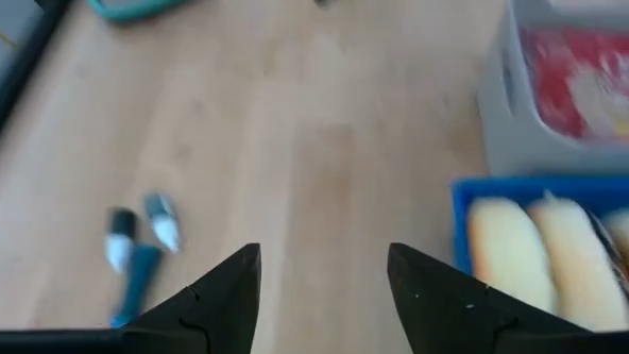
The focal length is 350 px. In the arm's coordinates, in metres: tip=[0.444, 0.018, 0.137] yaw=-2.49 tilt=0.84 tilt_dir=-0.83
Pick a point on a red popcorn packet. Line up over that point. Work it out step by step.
Red popcorn packet: at (576, 57)
Going straight down, the gripper lands at: (330, 321)
Gap right in the image ≈ 0.180 m
Gap up in the image ≈ 0.161 m
Image right, in the arm's axes = (cos(yaw), sin(yaw)) = (cos(-2.49), sin(-2.49)) = (-0.795, -0.606)
Image up, in the arm's axes = (-sin(yaw), cos(yaw)) = (0.606, -0.795)
Move = gap right × image right + gap up × image up = 0.180 × (-0.795, -0.606) + 0.161 × (0.606, -0.795) = (-0.046, -0.237) m
Goal = tip + move = (0.444, 0.018) + (-0.046, -0.237) = (0.398, -0.219) m
Length of the move = √((-0.046)² + (-0.237)²) = 0.241 m
Already lined up (within 0.02 m)? 0.241 ≥ 0.02, so no
